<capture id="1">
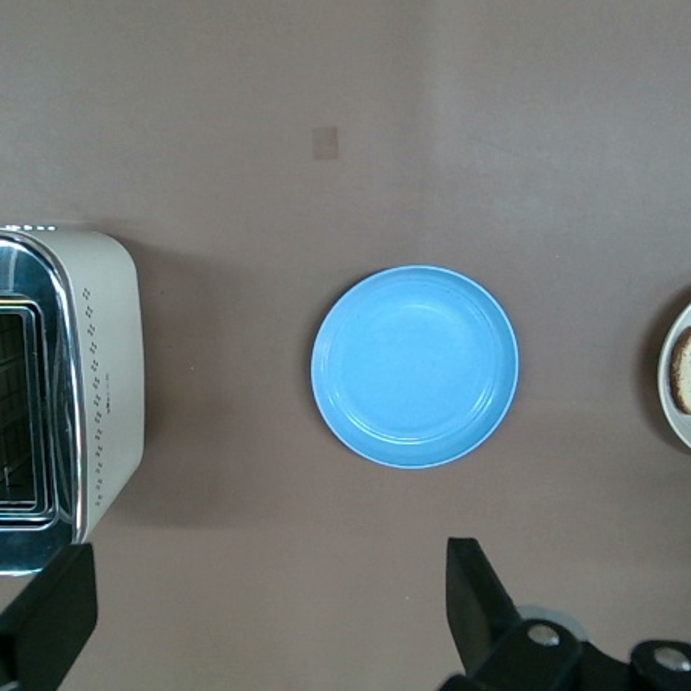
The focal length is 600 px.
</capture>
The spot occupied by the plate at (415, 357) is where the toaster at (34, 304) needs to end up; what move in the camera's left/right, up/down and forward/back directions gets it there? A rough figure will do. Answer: Right 0.28 metres, down 0.04 metres and forward 0.19 metres.
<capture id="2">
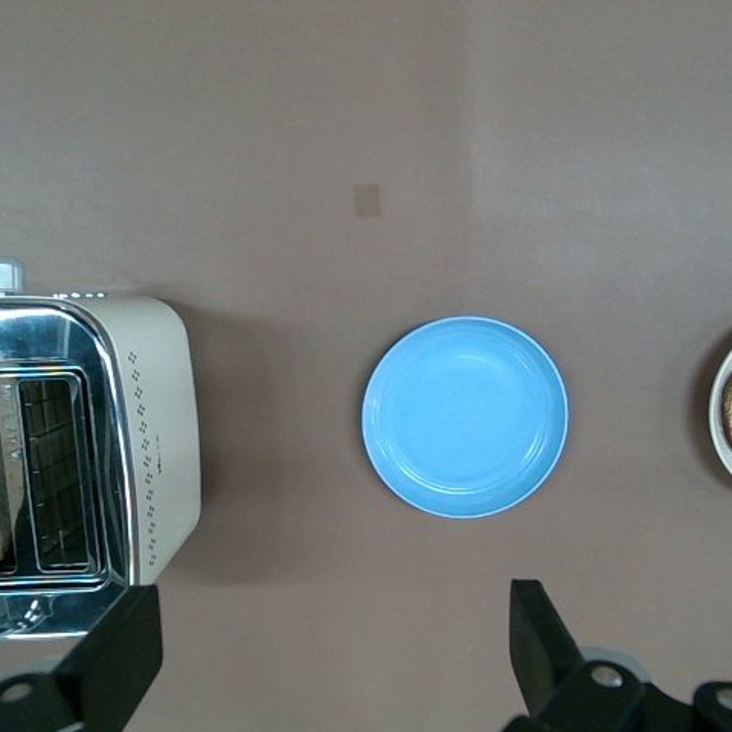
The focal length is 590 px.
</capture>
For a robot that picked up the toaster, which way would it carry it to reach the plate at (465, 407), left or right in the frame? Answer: Right.
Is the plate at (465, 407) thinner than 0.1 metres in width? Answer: No.
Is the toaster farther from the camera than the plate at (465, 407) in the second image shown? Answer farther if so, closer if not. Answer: Closer.
